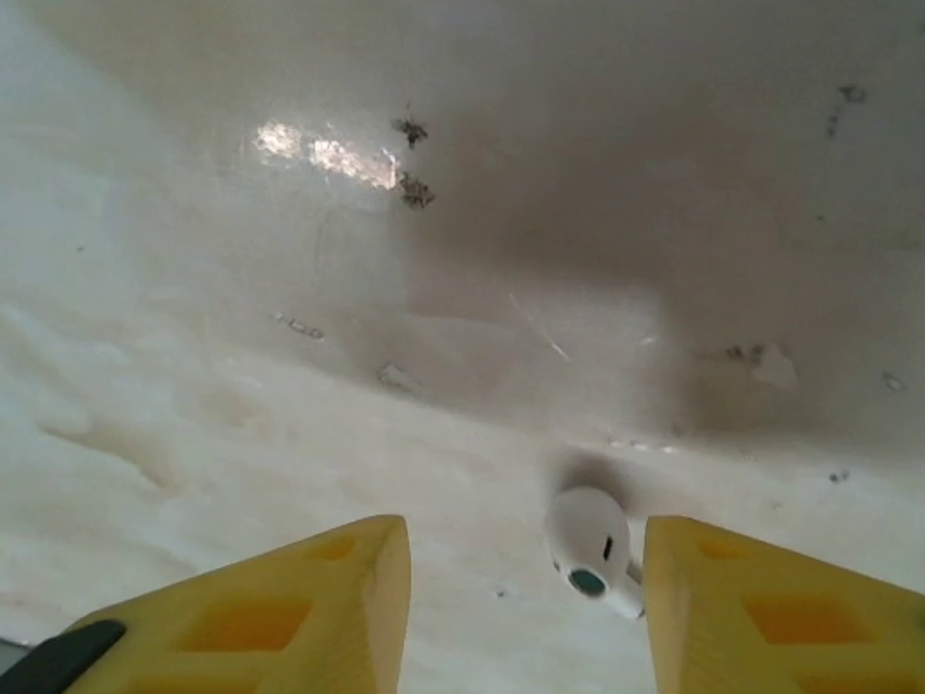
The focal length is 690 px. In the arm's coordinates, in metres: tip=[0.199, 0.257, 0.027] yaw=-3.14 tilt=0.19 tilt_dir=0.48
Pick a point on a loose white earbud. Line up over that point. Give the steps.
Loose white earbud: pixel (593, 553)
Spot straight below the gripper: (546, 451)
Offset right in the picture ≈ 0.008 m
Offset up in the picture ≈ -0.008 m
Picture right, in the arm's axes = (cos(yaw), sin(yaw)) = (cos(-3.14), sin(-3.14)) = (-1.000, -0.002)
Picture up, in the arm's axes = (-sin(yaw), cos(yaw)) = (0.002, -1.000)
Move = offset right · picture right + offset up · picture up = 0.008 · (-1.000, -0.002) + (-0.008) · (0.002, -1.000) = (-0.008, 0.008) m
New position = tip + move = (0.199, 0.257) + (-0.008, 0.008) = (0.191, 0.265) m
Length of the move = √((-0.008)² + 0.008²) = 0.011 m
Lined up already (within 0.02 m)? 0.011 < 0.02, so yes
